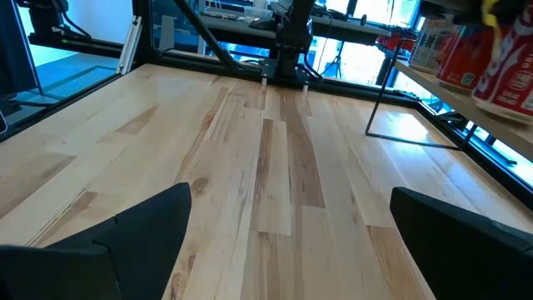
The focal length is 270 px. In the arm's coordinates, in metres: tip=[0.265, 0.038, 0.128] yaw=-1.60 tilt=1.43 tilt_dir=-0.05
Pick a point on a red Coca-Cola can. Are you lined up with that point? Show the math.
Red Coca-Cola can: pixel (502, 94)
Going straight down, the gripper lands: below the image
Offset right in the image ≈ 0.194 m
Offset up in the image ≈ 0.148 m
Image right, in the arm's axes = (cos(yaw), sin(yaw)) = (cos(-1.60), sin(-1.60)) = (-0.029, -1.000)
Image up, in the arm's axes = (-sin(yaw), cos(yaw)) = (1.000, -0.029)
Move = offset right · image right + offset up · image up = 0.194 · (-0.029, -1.000) + 0.148 · (1.000, -0.029) = (0.142, -0.198) m
New position = tip + move = (0.265, 0.038) + (0.142, -0.198) = (0.407, -0.160) m
Distance to move = √(0.142² + (-0.198)²) = 0.244 m
Lined up (within 0.02 m)? 0.244 ≥ 0.02, so no
